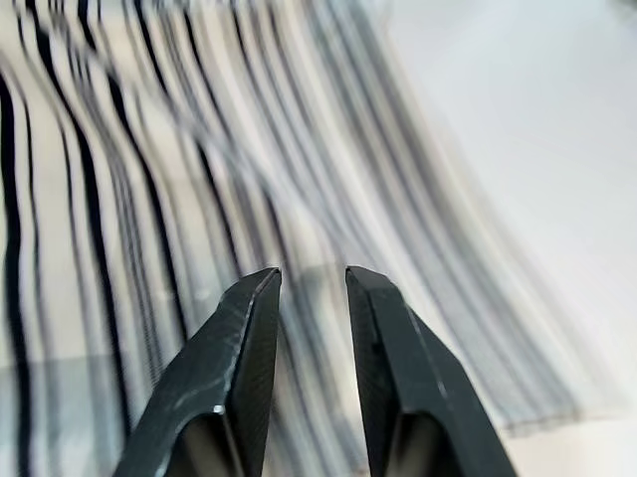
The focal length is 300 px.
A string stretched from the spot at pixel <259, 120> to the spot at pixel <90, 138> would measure 6.8 cm.
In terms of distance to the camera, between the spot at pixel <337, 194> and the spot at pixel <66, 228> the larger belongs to the spot at pixel <337, 194>.
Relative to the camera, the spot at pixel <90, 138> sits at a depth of 11.6 cm.
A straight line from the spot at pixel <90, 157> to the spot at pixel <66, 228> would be 3.0 cm long.
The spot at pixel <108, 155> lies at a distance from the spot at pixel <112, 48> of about 5.8 cm.
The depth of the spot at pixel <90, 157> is 11.4 cm.
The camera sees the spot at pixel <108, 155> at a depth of 11.5 cm.
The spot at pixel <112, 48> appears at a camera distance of 13.3 cm.
